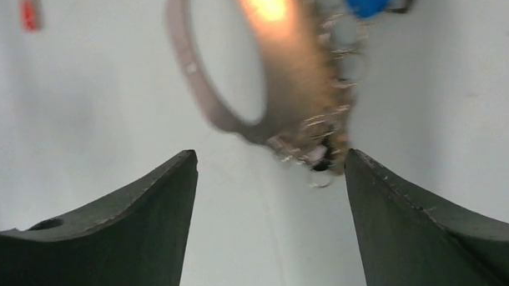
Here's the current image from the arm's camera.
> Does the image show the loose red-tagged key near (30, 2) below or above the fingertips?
Above.
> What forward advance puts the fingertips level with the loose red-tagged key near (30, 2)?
About 8.6 inches.
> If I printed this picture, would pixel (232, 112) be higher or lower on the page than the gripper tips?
Higher.
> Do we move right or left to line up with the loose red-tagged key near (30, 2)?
Left.
